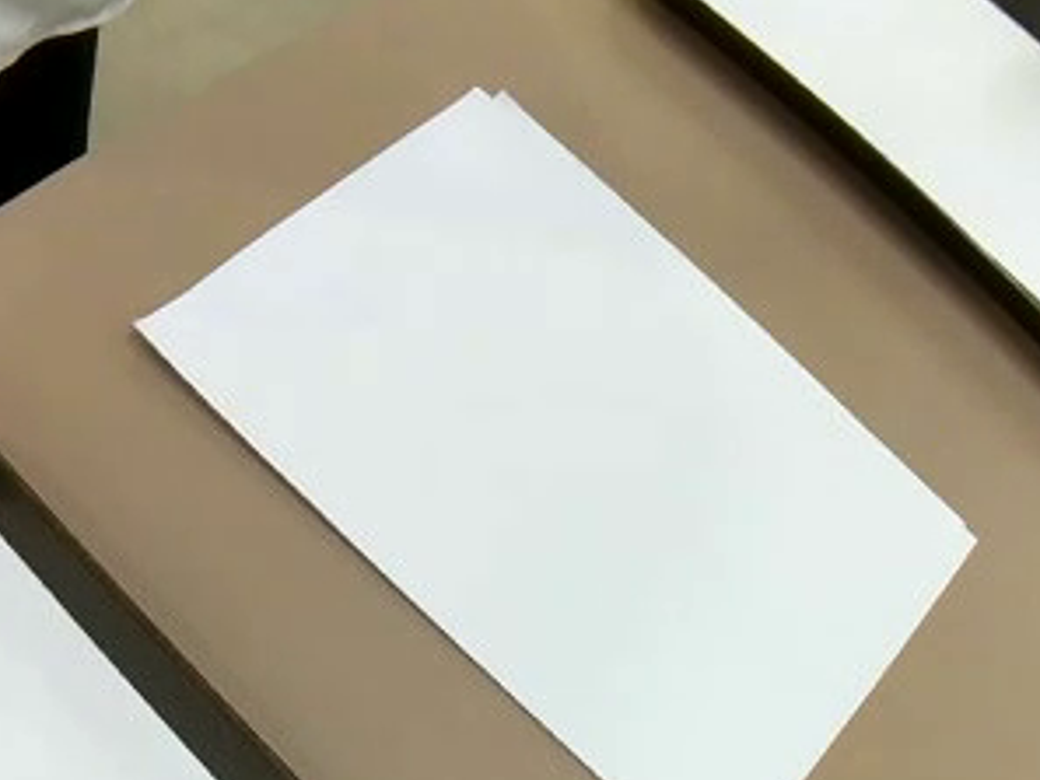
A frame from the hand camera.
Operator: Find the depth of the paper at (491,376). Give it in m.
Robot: 0.497 metres.
